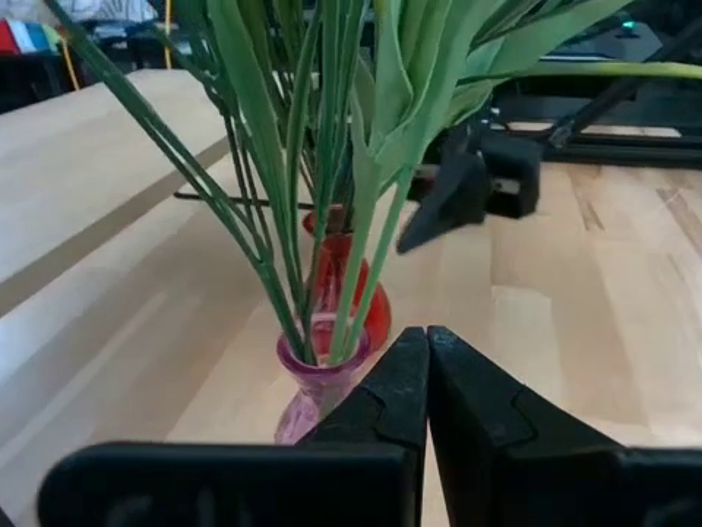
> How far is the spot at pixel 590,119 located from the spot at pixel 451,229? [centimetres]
about 40.0cm
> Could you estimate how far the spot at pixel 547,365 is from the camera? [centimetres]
about 32.6cm
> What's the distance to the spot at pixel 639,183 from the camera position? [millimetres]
about 569mm
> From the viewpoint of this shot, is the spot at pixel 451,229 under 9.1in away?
no
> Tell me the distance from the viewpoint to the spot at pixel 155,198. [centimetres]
about 25.3cm
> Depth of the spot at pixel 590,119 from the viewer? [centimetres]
about 60.1cm
